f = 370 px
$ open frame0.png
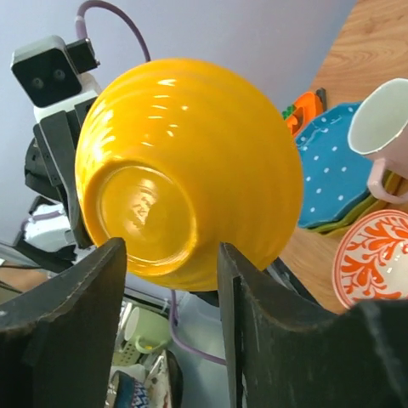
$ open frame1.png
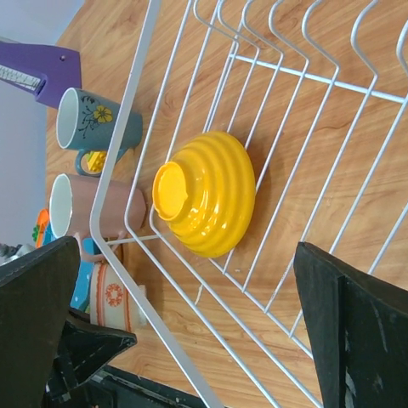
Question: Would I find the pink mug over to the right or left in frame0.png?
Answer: Right

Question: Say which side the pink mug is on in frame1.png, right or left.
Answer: Left

